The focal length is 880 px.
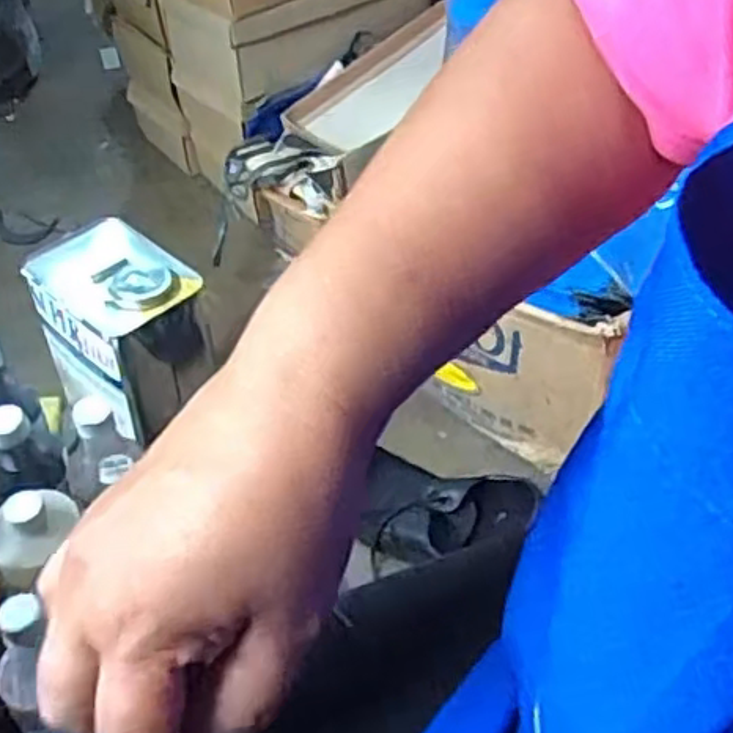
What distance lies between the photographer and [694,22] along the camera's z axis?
24.4 centimetres

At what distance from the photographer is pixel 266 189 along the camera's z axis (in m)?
1.041

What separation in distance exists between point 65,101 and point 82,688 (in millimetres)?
1444

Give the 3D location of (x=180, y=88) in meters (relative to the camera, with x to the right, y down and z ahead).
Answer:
(-0.254, -0.380, 1.164)

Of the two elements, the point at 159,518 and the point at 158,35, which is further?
the point at 158,35

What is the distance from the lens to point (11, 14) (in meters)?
1.412

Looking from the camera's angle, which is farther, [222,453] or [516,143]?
[516,143]

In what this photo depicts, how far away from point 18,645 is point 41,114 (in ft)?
3.590

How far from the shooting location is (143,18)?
45.82 inches

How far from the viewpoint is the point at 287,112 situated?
105.6 cm

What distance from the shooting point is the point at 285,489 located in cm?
25.0

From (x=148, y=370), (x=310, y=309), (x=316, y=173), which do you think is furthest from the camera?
(x=316, y=173)

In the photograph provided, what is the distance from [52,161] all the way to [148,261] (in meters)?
0.725

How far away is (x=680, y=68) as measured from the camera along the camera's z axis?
26.4 cm

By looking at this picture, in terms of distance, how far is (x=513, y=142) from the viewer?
0.929ft

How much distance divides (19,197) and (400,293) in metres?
1.178

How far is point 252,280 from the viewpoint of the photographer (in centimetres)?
113.7

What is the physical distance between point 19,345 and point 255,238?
0.322 metres

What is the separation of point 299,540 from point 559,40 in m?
0.184

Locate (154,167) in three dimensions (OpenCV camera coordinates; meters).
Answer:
(-0.329, -0.312, 1.338)

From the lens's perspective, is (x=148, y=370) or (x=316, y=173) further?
(x=316, y=173)

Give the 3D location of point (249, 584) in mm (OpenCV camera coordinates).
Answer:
(-32, 58, 242)

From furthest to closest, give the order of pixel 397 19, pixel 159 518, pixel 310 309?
pixel 397 19 > pixel 310 309 > pixel 159 518
